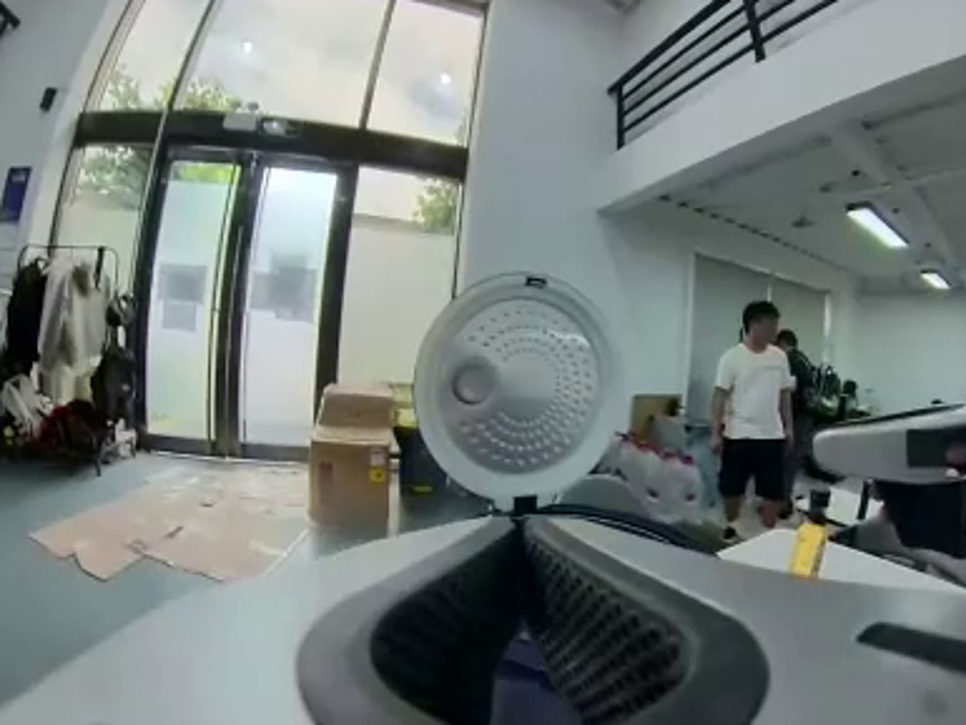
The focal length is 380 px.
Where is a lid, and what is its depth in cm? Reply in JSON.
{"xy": [515, 387], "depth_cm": 47.0}
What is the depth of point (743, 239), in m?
4.885
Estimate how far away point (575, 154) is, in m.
3.933
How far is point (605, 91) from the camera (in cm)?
409.7
